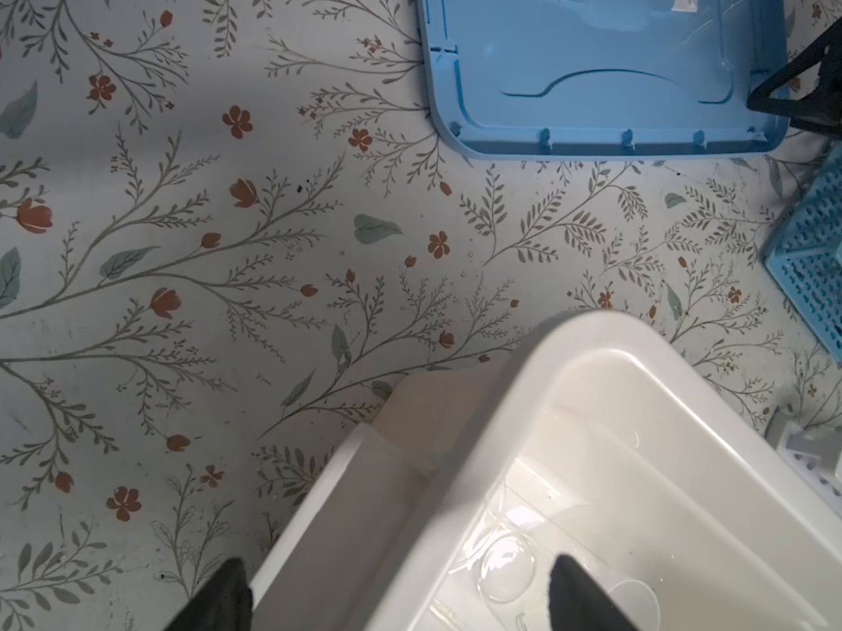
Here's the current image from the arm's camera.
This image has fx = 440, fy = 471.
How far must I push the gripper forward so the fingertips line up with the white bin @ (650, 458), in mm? 85
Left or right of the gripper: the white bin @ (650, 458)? right
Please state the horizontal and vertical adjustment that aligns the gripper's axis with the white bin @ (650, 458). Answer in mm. 112 to the right, 44 down
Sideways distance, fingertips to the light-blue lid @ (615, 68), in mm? 173 to the right
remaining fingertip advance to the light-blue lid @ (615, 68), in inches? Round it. 13
